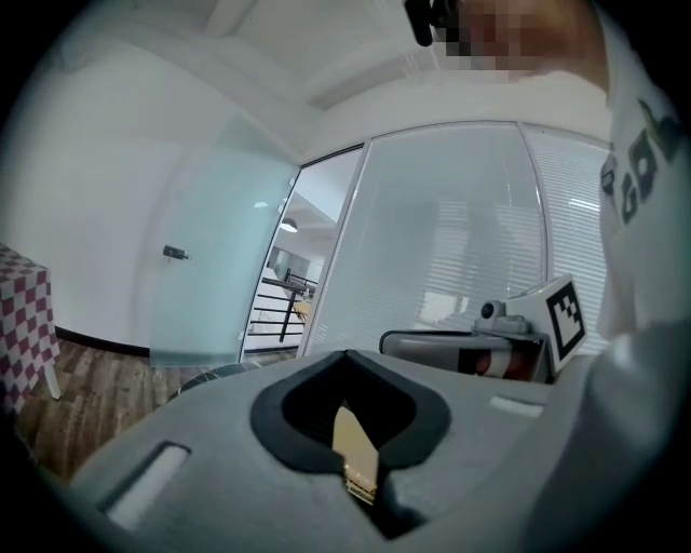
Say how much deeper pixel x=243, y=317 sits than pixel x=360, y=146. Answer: 31.0 cm more distance.
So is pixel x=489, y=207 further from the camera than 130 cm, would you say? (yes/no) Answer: No.
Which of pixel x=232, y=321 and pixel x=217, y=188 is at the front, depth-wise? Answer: Pretty sure it's pixel x=217, y=188.
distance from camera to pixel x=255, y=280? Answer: Approximately 155.9 cm.
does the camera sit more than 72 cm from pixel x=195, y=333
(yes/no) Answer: Yes.
